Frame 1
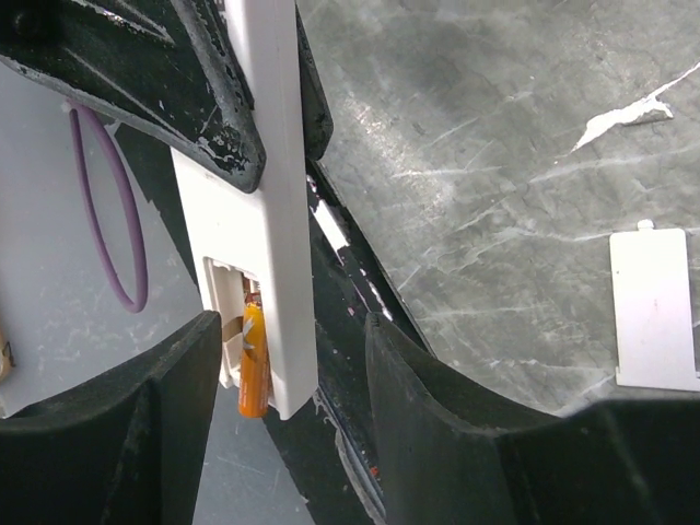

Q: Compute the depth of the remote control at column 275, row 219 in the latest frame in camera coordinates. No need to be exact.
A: Maybe 13 cm.
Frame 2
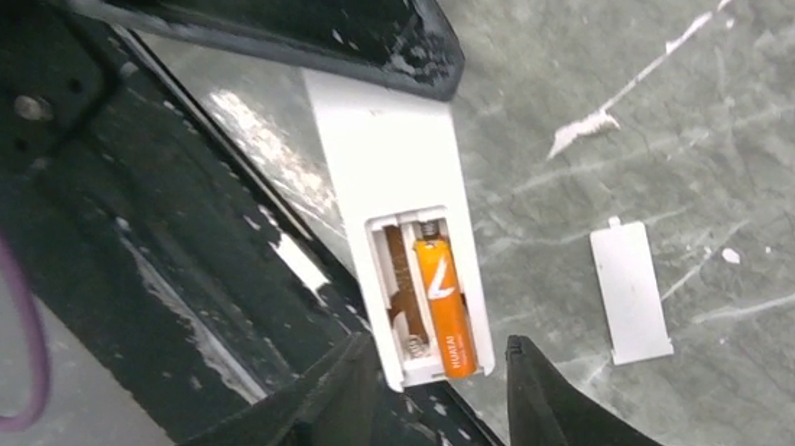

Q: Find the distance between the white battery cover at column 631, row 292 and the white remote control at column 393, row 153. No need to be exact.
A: 15 cm or so.
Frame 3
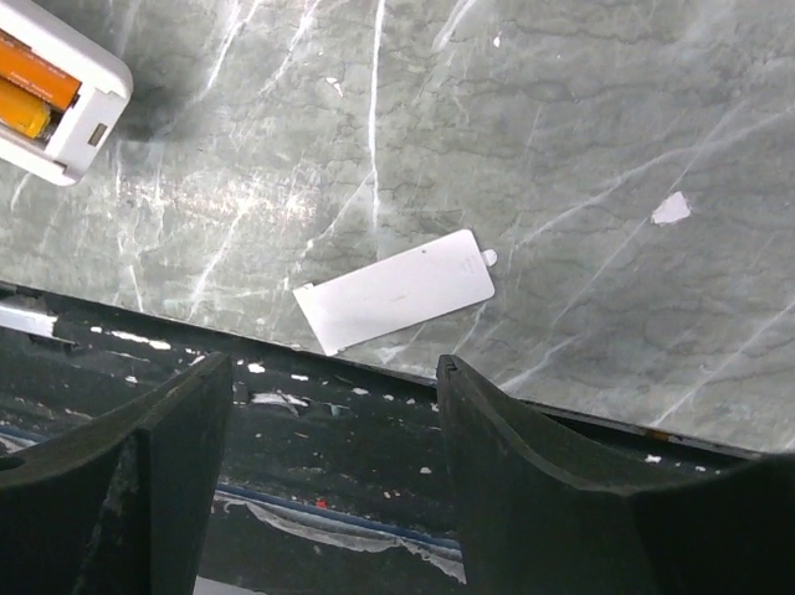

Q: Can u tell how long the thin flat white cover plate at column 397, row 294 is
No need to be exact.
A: It measures roughly 6 cm.
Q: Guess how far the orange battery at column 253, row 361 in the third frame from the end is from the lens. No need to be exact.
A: Depth: 15 cm.
